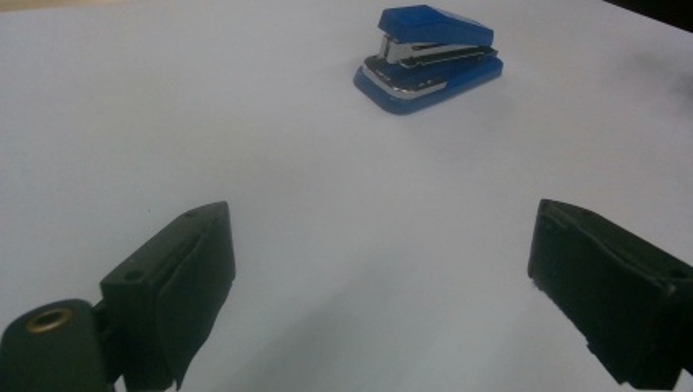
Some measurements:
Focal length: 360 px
estimated 3D distance, pixel [23, 182] to pixel [167, 149] = 6.7 cm
distance from camera to pixel [10, 123] = 20.1 cm
pixel [522, 198] to pixel [546, 187] straight line = 2.4 cm
